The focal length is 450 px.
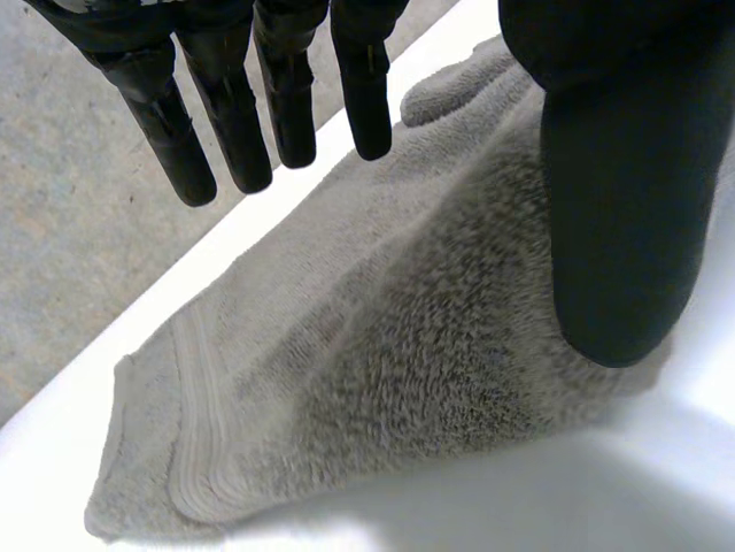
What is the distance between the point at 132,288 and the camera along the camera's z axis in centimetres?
61.5

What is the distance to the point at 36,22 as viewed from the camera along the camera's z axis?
51.5 centimetres

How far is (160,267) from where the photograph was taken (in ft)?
2.057

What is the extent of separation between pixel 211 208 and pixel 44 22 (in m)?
0.279

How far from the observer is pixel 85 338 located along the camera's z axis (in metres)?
0.596

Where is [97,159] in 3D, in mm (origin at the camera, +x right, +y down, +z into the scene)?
(-345, -153, 568)

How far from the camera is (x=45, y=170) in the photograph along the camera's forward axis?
1.782 ft

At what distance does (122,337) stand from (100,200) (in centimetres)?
18.2

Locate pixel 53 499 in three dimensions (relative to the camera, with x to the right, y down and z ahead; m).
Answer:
(-0.248, 0.173, 0.352)

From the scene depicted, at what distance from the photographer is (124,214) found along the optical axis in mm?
594

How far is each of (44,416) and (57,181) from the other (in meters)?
0.281

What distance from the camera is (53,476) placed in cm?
38.1

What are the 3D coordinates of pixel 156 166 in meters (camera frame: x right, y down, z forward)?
(-0.285, -0.153, 0.603)

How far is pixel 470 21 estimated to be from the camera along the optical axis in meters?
0.639

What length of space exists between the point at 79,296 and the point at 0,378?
0.134 meters

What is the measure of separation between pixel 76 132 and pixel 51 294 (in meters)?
0.206

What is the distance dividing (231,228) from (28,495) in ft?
1.142

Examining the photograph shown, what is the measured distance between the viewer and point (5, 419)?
22.27 inches
